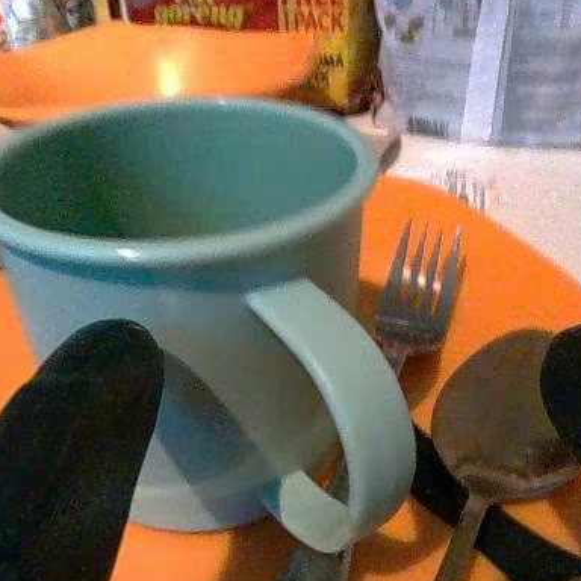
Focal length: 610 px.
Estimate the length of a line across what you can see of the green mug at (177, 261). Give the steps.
Real size ≈ 10.5 cm
Endpoints: (159, 104), (209, 529)
Apparent size = sqrt((209 - 159)^2 + (529 - 104)^2) = 428 px
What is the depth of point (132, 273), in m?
0.098
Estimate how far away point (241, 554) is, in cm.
13.4
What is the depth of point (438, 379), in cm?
18.3
